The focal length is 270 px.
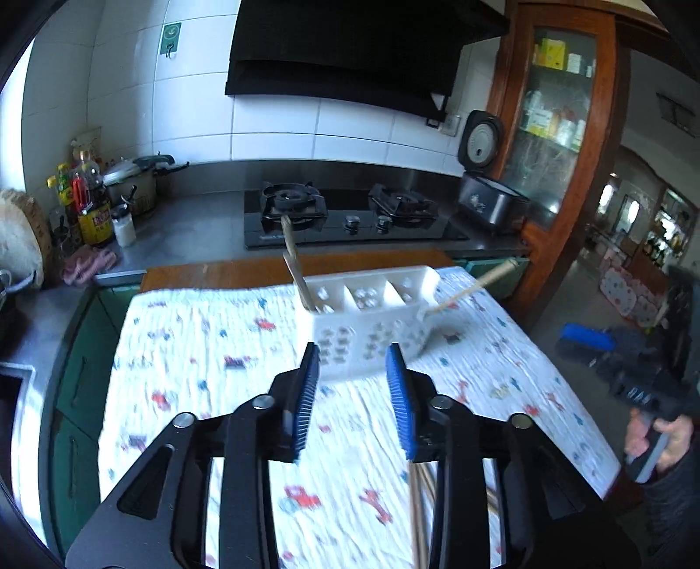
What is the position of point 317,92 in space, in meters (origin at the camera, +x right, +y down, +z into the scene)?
(-0.128, -0.686, 0.790)

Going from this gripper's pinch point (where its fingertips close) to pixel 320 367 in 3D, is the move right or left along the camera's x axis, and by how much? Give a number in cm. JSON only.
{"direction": "left", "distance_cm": 4.2}

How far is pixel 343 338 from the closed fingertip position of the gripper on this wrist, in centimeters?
18.4

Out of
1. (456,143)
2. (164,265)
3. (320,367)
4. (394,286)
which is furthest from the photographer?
(456,143)

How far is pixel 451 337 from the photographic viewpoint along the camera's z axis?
0.47 metres

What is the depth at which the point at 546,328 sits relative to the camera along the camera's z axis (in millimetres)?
1434

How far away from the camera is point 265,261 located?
585 millimetres

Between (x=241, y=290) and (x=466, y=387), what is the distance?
17.23 inches

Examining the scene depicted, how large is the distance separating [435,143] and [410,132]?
0.15 meters

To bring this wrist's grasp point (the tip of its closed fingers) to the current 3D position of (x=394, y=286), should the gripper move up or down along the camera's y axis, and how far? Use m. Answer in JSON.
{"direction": "up", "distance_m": 0.030}

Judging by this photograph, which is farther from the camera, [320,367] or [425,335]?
[425,335]

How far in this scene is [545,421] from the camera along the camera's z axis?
329 mm

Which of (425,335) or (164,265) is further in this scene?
(164,265)

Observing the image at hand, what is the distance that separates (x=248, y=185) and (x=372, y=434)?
38.18 inches

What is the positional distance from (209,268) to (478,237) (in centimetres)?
92.0

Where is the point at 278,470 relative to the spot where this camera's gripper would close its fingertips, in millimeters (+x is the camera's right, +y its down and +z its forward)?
(-86, 183, 118)

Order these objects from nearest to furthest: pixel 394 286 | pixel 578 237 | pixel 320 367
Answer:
pixel 320 367
pixel 394 286
pixel 578 237

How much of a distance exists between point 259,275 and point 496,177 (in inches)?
48.09

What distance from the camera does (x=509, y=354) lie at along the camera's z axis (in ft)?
1.50

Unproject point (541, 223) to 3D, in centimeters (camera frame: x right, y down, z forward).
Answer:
(84.8, -26.6, 97.9)

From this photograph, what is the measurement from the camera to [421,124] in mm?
1050

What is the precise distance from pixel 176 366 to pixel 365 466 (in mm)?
301

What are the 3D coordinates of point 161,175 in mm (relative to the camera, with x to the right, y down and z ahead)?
(-673, -376, 716)

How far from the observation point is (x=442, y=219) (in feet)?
3.35

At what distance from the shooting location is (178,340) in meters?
0.37

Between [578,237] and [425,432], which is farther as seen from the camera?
[578,237]

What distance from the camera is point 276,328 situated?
43.1cm
